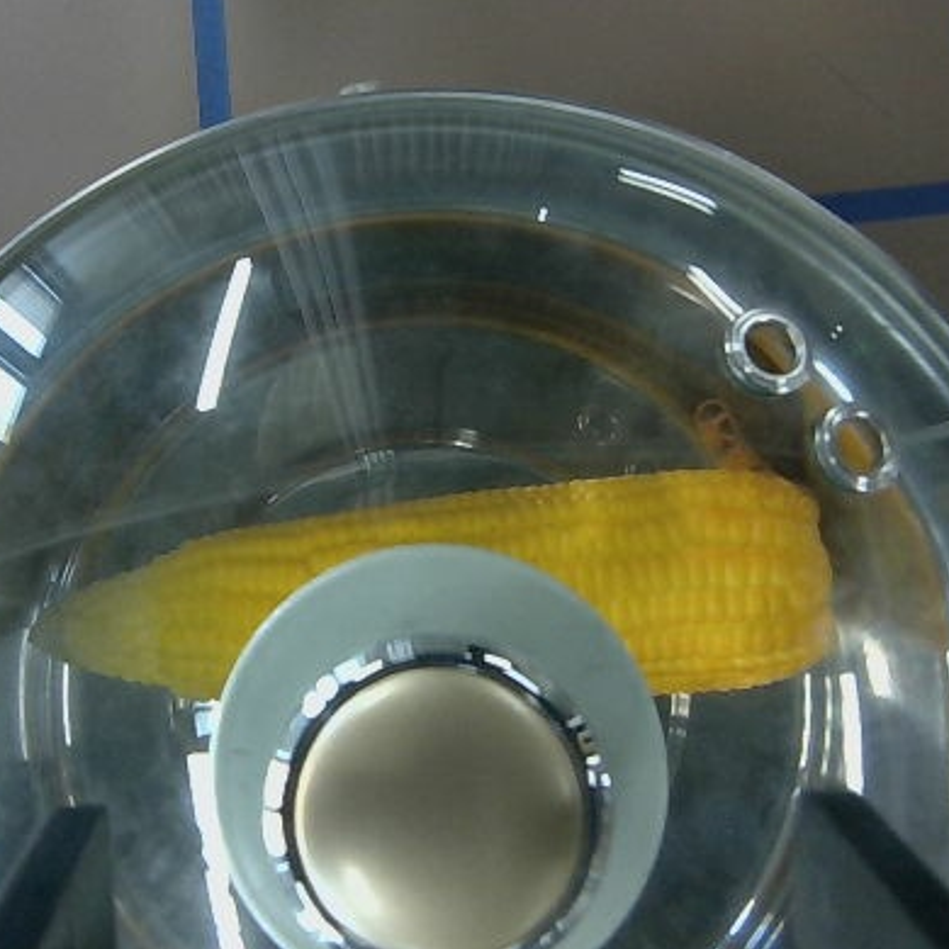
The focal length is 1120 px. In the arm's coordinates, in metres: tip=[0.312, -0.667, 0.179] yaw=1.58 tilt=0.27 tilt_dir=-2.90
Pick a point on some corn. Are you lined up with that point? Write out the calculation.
Corn: at (704, 565)
Spot straight below the gripper: (446, 821)
Offset right in the picture ≈ 0.055 m
Offset up in the picture ≈ 0.037 m
Picture right, in the arm's axes = (cos(yaw), sin(yaw)) = (cos(1.58), sin(1.58)) = (-0.009, 1.000)
Picture up, in the arm's axes = (-sin(yaw), cos(yaw)) = (-1.000, -0.009)
Move = offset right * picture right + offset up * picture up = 0.055 * (-0.009, 1.000) + 0.037 * (-1.000, -0.009) = (-0.037, 0.055) m
Goal = tip + move = (0.312, -0.667) + (-0.037, 0.055) = (0.275, -0.612) m
Length of the move = sqrt((-0.037)^2 + 0.055^2) = 0.066 m
Lined up (within 0.02 m)? 0.066 >= 0.02, so no
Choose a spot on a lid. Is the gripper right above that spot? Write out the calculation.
Lid: at (103, 363)
Spot straight below the gripper: (446, 821)
Offset right in the picture ≈ -0.069 m
Offset up in the picture ≈ 0.082 m
Picture right, in the arm's axes = (cos(yaw), sin(yaw)) = (cos(1.58), sin(1.58)) = (-0.009, 1.000)
Picture up, in the arm's axes = (-sin(yaw), cos(yaw)) = (-1.000, -0.009)
Move = offset right * picture right + offset up * picture up = -0.069 * (-0.009, 1.000) + 0.082 * (-1.000, -0.009) = (-0.081, -0.070) m
Goal = tip + move = (0.312, -0.667) + (-0.081, -0.070) = (0.231, -0.737) m
Length of the move = sqrt((-0.081)^2 + (-0.070)^2) = 0.107 m
Lined up (within 0.02 m)? 0.107 >= 0.02, so no
